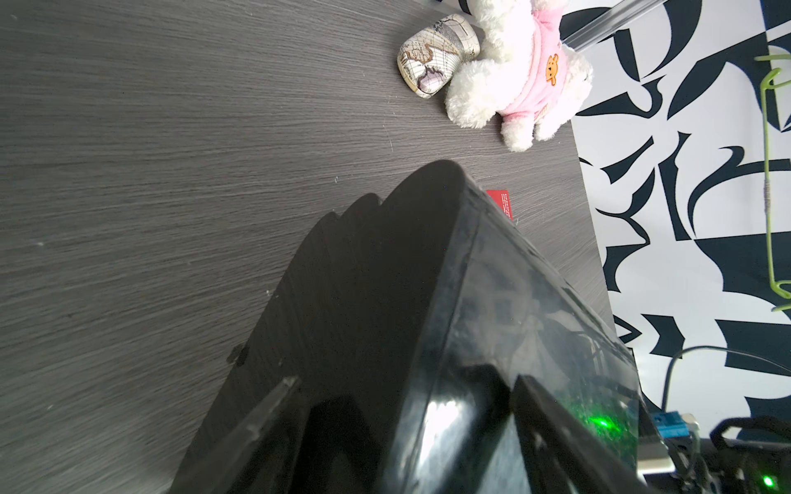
Q: What is the fingertip distance to the white plush toy near (528, 81)?
A: Something like 43.2 centimetres.
